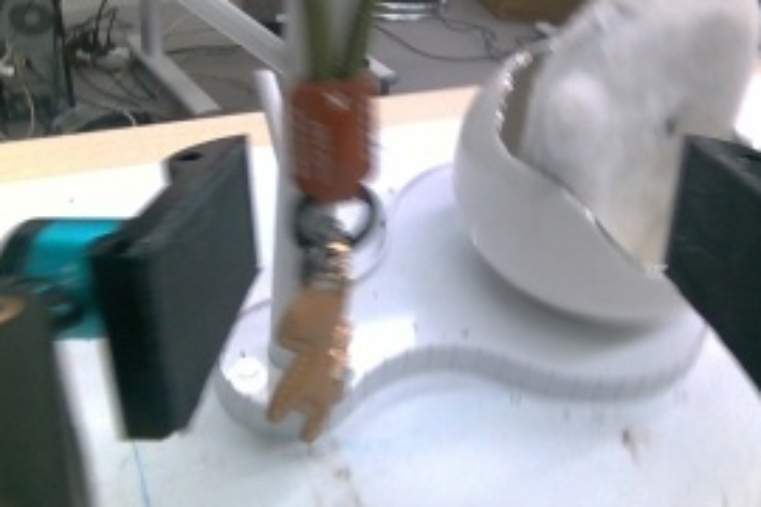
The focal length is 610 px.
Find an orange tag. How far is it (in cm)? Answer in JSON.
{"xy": [331, 105], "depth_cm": 16.2}
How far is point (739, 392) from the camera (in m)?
0.27
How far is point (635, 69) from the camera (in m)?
0.22
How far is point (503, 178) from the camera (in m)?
0.24
